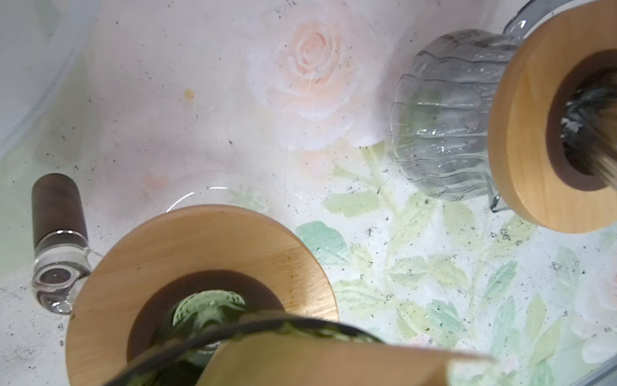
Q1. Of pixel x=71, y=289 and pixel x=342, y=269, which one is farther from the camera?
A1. pixel x=342, y=269

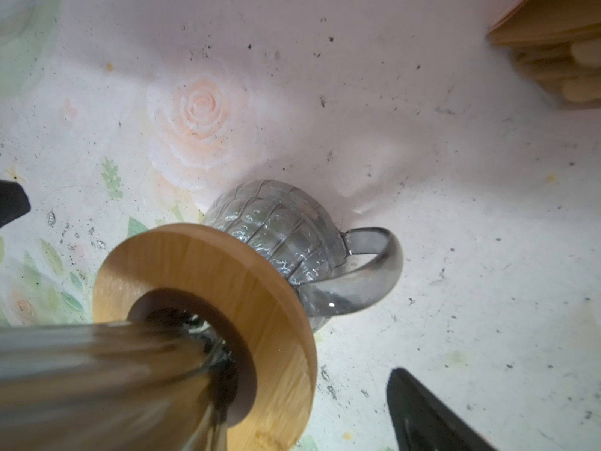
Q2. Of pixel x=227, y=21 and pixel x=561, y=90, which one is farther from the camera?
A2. pixel x=227, y=21

